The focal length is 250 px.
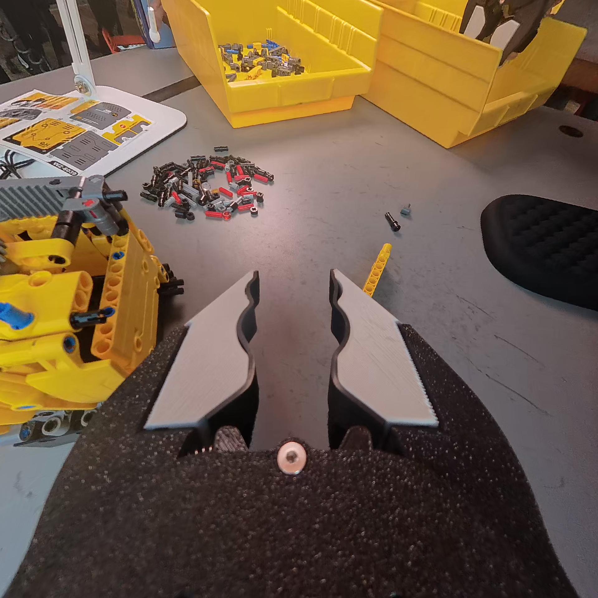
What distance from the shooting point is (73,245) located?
0.101 metres

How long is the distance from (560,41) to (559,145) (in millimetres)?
130

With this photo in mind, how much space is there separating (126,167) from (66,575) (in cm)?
33.2

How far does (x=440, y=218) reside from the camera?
269 millimetres

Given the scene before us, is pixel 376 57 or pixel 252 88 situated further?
pixel 376 57

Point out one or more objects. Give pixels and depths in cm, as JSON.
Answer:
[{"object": "yellow beam", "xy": [377, 270], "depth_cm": 19.4}, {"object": "yellow brick model", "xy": [64, 307], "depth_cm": 8.1}, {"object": "table", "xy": [323, 181], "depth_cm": 28.7}]

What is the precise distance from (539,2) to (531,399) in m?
0.433

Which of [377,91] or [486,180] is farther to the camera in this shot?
[377,91]

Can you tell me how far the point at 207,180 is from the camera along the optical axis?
27.1 cm

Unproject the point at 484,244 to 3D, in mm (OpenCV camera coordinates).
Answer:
(186, -54, 251)

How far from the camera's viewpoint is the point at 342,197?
27.4 cm

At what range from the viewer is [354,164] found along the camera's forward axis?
309mm

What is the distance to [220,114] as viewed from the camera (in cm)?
34.3

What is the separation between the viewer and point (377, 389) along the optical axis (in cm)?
7.1

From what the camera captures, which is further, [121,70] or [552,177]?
[121,70]

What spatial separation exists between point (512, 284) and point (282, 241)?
21.5 centimetres

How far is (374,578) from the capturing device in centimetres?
3.8

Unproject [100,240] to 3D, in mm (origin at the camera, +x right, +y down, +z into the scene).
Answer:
(-110, -32, 139)
